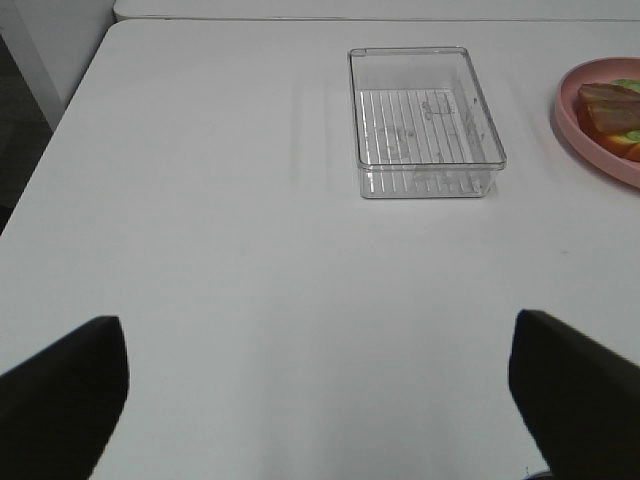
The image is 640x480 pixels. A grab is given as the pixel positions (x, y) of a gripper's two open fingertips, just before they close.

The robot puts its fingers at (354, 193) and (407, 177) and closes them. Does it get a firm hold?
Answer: No

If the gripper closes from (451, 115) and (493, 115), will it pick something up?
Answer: Yes

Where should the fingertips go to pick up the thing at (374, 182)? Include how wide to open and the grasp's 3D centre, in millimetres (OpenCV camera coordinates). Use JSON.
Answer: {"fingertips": [[449, 118], [501, 133]], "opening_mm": 55, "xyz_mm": [163, -96, 515]}

